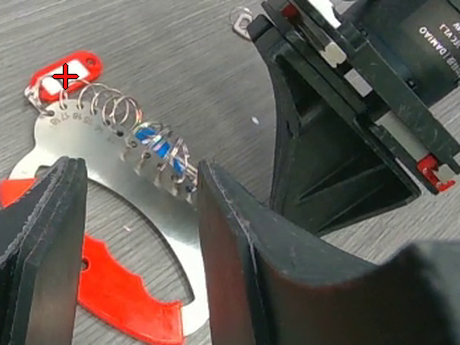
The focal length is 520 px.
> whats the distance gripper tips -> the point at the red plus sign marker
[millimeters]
Roughly 173 mm.
